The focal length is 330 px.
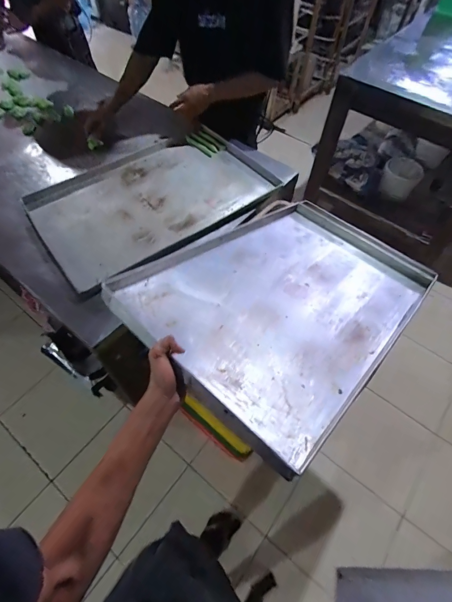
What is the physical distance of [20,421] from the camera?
1.422 m

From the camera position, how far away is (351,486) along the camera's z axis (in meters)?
1.326

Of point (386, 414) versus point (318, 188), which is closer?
point (386, 414)

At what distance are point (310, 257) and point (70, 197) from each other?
2.463ft

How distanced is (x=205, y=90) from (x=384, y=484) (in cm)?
168.2

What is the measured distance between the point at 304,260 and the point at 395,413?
96.3 cm

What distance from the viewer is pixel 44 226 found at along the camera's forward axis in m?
0.938

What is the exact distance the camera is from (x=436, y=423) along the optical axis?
5.099ft

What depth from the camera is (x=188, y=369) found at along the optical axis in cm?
51.2

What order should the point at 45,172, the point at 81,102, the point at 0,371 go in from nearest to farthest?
the point at 45,172 → the point at 81,102 → the point at 0,371

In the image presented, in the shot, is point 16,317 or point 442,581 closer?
point 442,581

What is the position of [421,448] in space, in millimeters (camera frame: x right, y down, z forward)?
(835, 630, 1390)

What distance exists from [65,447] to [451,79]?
2.407 m

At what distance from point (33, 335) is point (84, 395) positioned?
1.224 ft

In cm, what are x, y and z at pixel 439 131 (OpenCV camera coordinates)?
(121.7, -96.7, 185.7)

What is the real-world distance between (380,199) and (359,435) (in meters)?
1.345

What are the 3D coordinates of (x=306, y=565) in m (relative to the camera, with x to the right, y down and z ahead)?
(0.297, 0.978, 1.201)

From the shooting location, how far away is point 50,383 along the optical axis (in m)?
1.512

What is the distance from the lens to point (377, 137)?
2043 mm

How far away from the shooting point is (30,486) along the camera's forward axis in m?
1.493

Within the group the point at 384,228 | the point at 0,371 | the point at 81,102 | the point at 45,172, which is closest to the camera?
the point at 45,172

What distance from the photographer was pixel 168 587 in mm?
430
